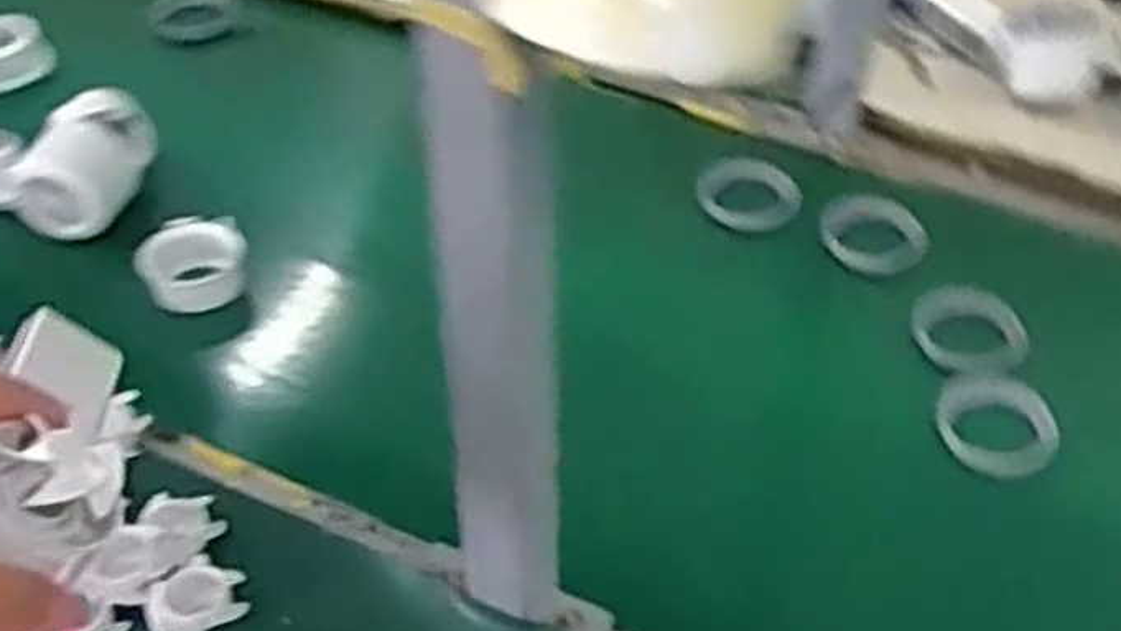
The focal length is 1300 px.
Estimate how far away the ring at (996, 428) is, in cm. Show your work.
Opposite edges: (934, 427), (1059, 427)
Physical span ~ 6.6 cm
Span in the image = 1059 - 934 = 125 px
Distance = focal length * physical span / span in the image = 1300 * 6.6 / 125 = 68.6 cm
